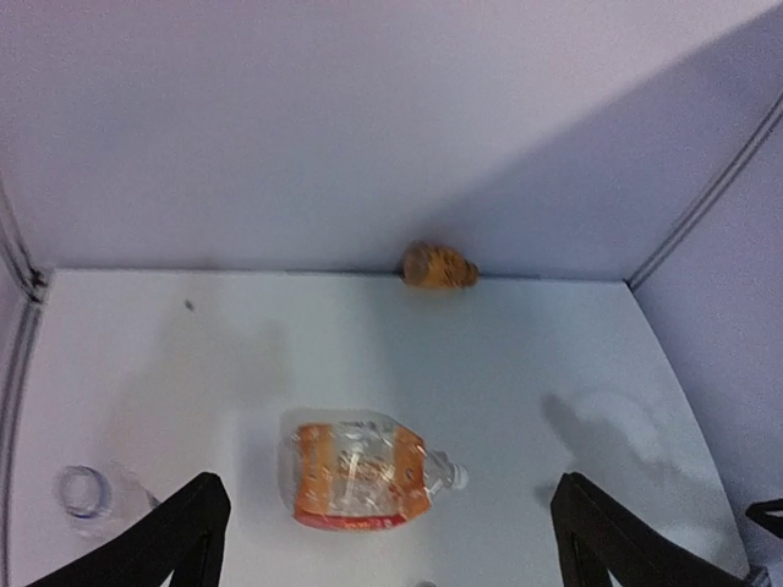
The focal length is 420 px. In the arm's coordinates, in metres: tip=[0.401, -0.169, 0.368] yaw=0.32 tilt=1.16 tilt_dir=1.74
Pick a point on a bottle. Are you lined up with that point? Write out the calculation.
Bottle: pixel (368, 476)
Where the gripper would land if lowered straight down: (267, 554)
Gap right in the picture ≈ 0.090 m
Gap up in the picture ≈ 0.090 m
Picture right, in the arm's axes = (cos(yaw), sin(yaw)) = (cos(0.32), sin(0.32)) = (0.949, 0.315)
Picture up, in the arm's axes = (-sin(yaw), cos(yaw)) = (-0.315, 0.949)
Move = gap right × picture right + gap up × picture up = 0.090 × (0.949, 0.315) + 0.090 × (-0.315, 0.949) = (0.057, 0.114) m
Goal = tip + move = (0.401, -0.169) + (0.057, 0.114) = (0.458, -0.055) m
Distance to move = √(0.057² + 0.114²) = 0.127 m
Lined up (within 0.02 m)? 0.127 ≥ 0.02, so no
